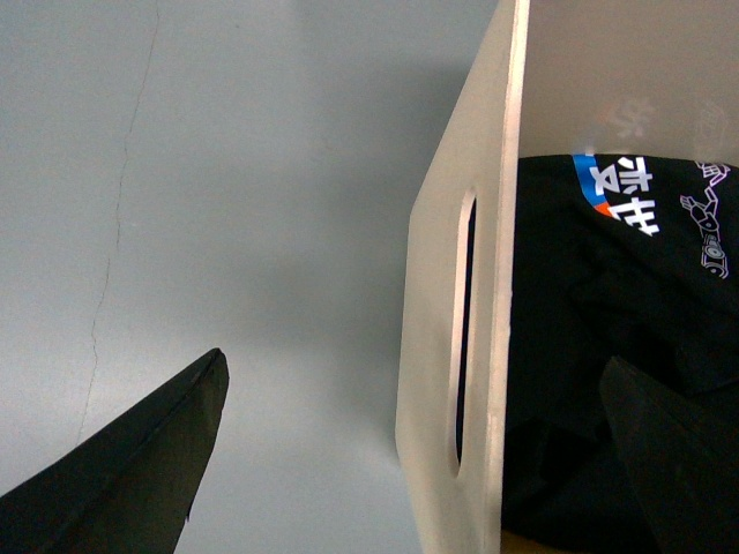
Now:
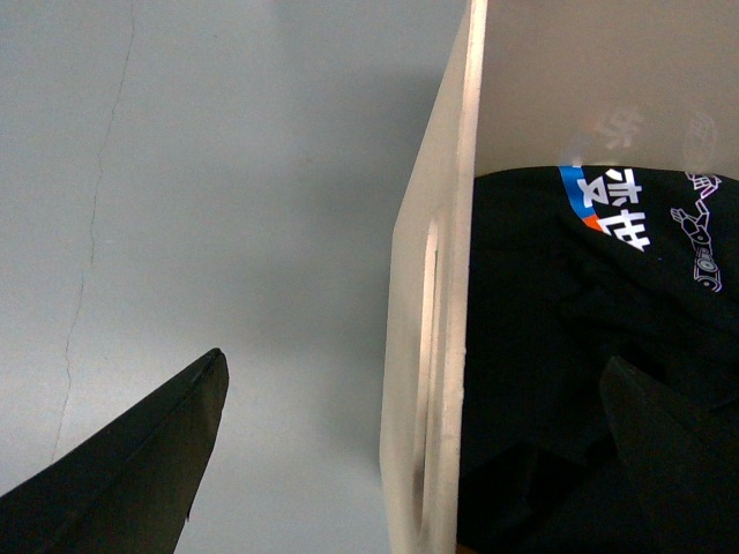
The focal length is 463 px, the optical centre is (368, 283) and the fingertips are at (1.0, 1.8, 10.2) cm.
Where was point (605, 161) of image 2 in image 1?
[617, 149]
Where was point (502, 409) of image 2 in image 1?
[517, 388]
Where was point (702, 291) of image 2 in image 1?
[709, 277]
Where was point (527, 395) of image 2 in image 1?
[540, 375]
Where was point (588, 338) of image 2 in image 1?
[599, 322]
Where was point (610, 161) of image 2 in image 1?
[621, 149]
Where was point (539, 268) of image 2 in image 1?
[553, 253]
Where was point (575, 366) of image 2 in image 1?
[586, 348]
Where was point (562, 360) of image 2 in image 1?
[574, 343]
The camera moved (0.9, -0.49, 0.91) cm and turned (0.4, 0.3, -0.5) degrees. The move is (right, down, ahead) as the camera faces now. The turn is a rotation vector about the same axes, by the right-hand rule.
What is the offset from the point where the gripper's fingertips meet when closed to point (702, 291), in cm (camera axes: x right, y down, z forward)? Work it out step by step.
Same point in image 1: (709, 277)
Lens distortion: small
Corrected for the turn = (709, 277) rotated by (-0.4, -0.3, 0.5) degrees = (705, 283)
Shift in y = 283 - 291 = -8 px, too small to triangulate
Depth by eye ≈ 25.7 cm
Right of the camera ≈ 18.8 cm
Down from the camera ≈ 0.4 cm
Offset = (right, down, depth) - fingertips = (18.8, 0.4, 25.7) - (1.0, 1.8, 10.2) = (17.8, -1.4, 15.5) cm
Is that point where the fingertips would close? no
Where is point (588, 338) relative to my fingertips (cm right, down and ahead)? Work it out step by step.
Same point in image 1: (599, 322)
Lens distortion: small
Corrected for the turn = (599, 322) rotated by (-0.4, -0.3, 0.5) degrees = (596, 327)
Shift in y = 327 - 338 = -11 px
Pixels from centre = 327 - 283 = 44 px
Depth = (focal length * move down - pixels from centre * move ahead) / shift = (463 * (-0.49) - 44 * 0.91) / (-11) = (-226.87 - 40.04) / (-11) = -266.91 / (-11) = 24.3 cm
Right of the camera = (x - centre x) * depth / focal length = (588 - 368) * 24.3 / 463 = 11.5 cm
Down from the camera = (y - centre y) * depth / focal length = (338 - 283) * 24.3 / 463 = 2.9 cm
Offset = (right, down, depth) - fingertips = (11.5, 2.9, 24.3) - (1.0, 1.8, 10.2) = (10.5, 1.1, 14.1) cm
Is that point where the fingertips would close? no
